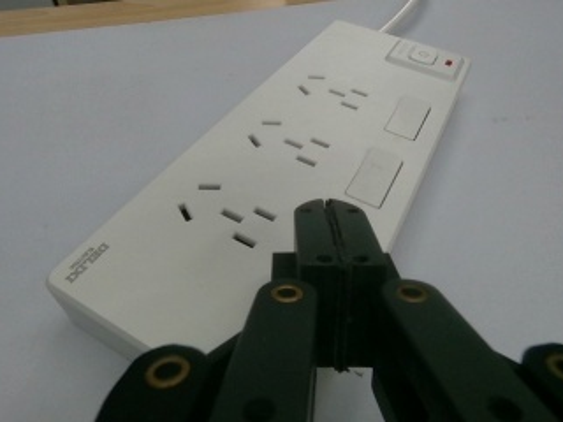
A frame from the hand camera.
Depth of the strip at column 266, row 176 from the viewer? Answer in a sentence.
The picture puts the strip at column 266, row 176 at a depth of 144 mm.
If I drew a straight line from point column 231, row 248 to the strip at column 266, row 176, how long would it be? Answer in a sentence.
Measured in 3D, the distance from point column 231, row 248 to the strip at column 266, row 176 is 34 mm.
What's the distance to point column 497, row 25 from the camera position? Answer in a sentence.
Point column 497, row 25 lies at roughly 299 mm from the camera.
